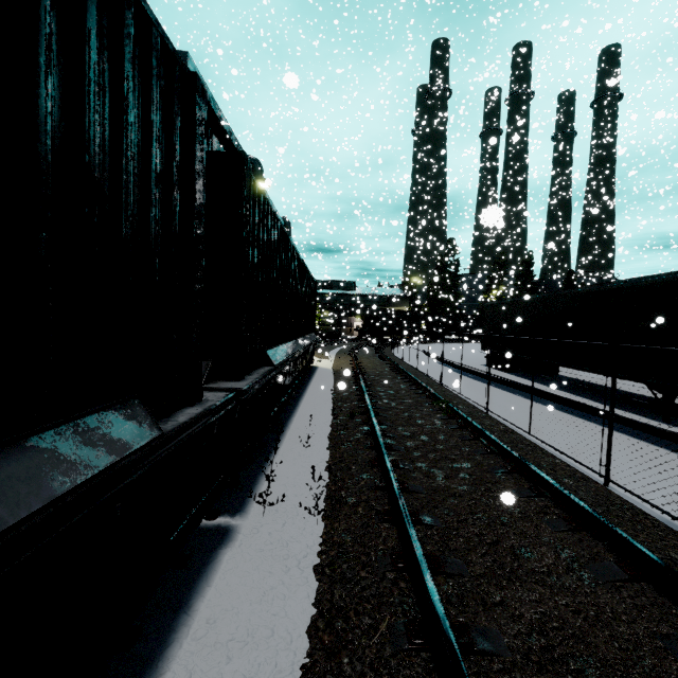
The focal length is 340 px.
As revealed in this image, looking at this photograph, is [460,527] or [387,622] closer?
[387,622]

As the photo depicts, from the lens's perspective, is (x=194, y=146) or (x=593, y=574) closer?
(x=194, y=146)

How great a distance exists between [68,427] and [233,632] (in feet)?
6.23

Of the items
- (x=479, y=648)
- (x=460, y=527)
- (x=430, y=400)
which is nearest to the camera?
(x=479, y=648)

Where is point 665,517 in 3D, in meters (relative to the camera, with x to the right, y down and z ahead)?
(4.17, 2.28, 4.32)

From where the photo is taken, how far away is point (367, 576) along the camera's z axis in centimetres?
295

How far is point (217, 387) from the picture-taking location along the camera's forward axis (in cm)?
361

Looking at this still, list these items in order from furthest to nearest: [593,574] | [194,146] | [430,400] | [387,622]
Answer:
1. [430,400]
2. [593,574]
3. [194,146]
4. [387,622]

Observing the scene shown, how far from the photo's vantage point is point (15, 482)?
1208 mm

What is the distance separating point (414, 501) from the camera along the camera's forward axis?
4.21m

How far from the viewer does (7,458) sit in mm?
1231

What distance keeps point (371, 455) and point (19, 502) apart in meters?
4.94

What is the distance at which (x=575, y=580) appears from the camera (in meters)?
3.00

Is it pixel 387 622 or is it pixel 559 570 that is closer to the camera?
pixel 387 622

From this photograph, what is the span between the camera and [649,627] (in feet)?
8.31

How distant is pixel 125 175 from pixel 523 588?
13.9ft

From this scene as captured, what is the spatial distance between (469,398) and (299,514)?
26.4 ft

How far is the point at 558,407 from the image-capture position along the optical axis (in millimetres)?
11812

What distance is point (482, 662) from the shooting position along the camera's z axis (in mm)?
2217

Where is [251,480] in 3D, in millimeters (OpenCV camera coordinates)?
(-1157, 1872, 4488)

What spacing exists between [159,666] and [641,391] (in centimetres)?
1664

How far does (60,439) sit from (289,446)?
15.1 feet

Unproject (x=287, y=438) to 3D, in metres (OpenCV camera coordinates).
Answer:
(-0.94, 1.82, 6.23)
